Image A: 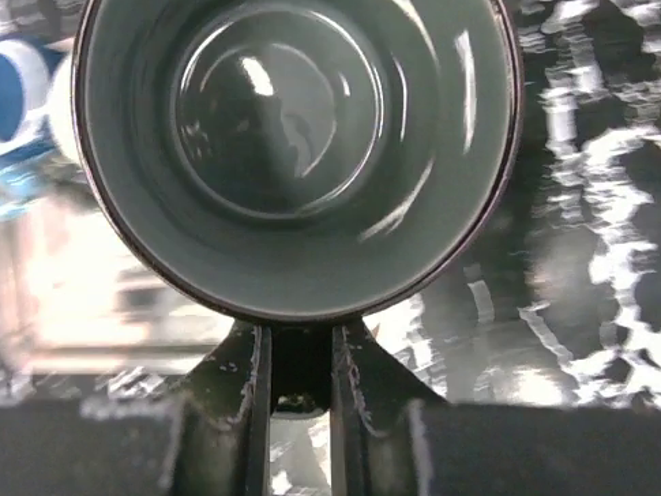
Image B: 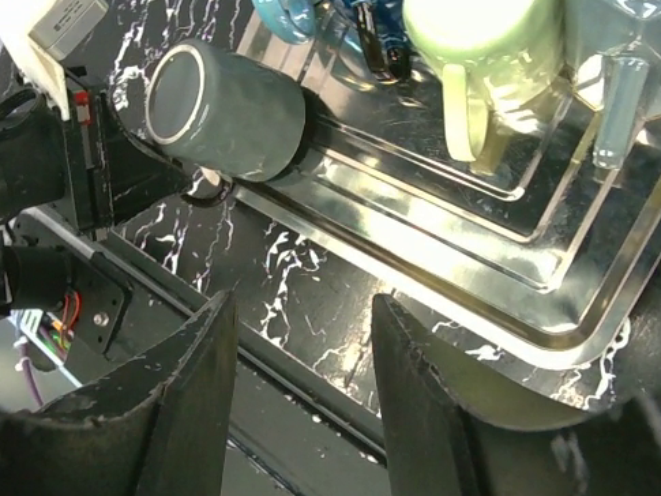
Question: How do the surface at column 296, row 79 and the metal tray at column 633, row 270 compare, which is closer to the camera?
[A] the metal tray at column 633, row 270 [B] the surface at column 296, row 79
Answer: [A] the metal tray at column 633, row 270

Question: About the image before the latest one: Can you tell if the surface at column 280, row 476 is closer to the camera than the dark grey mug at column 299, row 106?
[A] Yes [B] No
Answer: [B] No

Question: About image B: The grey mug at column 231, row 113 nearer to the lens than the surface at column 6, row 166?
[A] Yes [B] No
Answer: [B] No

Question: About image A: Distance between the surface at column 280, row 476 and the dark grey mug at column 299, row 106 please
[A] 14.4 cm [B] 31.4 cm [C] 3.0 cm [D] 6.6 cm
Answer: [B] 31.4 cm

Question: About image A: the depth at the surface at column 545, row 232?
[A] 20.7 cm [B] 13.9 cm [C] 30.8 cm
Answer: [C] 30.8 cm

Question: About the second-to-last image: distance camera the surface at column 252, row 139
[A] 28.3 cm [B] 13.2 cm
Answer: [B] 13.2 cm

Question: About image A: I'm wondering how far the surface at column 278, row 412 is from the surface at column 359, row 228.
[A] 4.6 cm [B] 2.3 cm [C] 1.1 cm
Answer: [A] 4.6 cm

